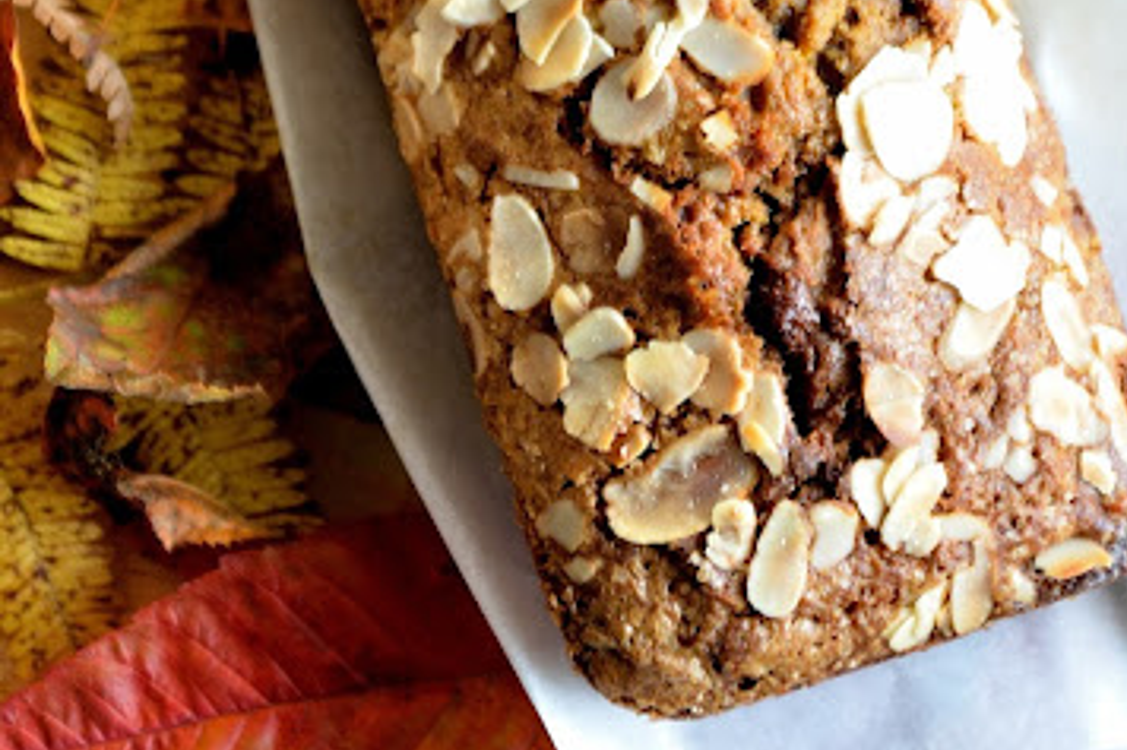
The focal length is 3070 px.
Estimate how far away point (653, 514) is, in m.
0.490
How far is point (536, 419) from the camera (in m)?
0.498
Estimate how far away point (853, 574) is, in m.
0.496
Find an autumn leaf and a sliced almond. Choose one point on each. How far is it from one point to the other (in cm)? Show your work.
Autumn leaf: pixel (197, 305), depth ≈ 54.7 cm
Sliced almond: pixel (679, 488), depth ≈ 49.0 cm
Difference in the image plane ≈ 8.9 cm
Depth difference = 54.7 - 49.0 = 5.7 cm
Distance = √(difference in the image plane² + depth difference²) = √(8.9² + 5.7²) = 10.6 cm
